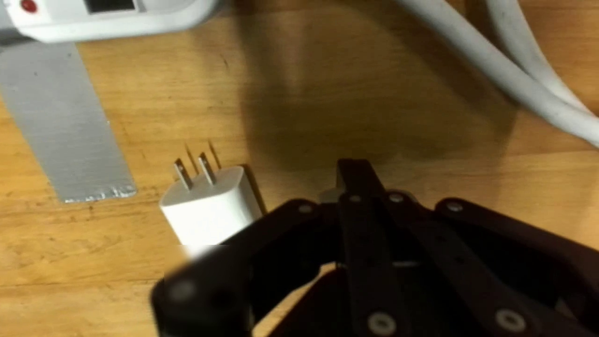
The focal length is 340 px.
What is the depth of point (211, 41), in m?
0.153
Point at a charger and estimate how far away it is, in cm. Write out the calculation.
Pixel: (208, 211)
Opposite edges: (166, 218), (247, 175)
Size in the image = √((247 − 166)² + (218 − 175)²) = 92 px
Physical size ≈ 4.5 cm
Distance = focal length × physical size ÷ size in the image = 340 × 4.5 ÷ 92 = 16.6 cm
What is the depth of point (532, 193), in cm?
18.4
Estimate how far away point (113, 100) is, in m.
0.169
